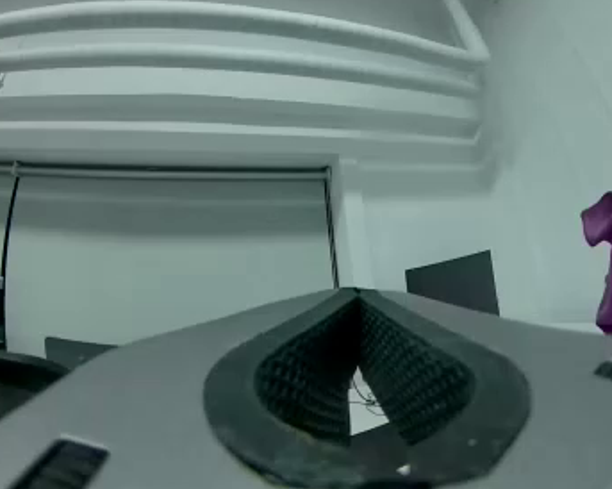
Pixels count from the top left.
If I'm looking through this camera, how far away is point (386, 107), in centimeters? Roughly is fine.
About 124 centimeters from the camera.
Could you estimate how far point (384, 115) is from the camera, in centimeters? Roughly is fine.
Close to 127 centimeters.
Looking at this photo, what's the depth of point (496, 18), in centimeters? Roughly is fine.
Point (496, 18) sits about 111 centimeters away.
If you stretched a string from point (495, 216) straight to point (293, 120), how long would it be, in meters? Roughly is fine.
My estimate is 1.37 meters.
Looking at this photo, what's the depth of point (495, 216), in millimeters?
1444 millimeters from the camera.
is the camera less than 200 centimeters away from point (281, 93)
Yes.
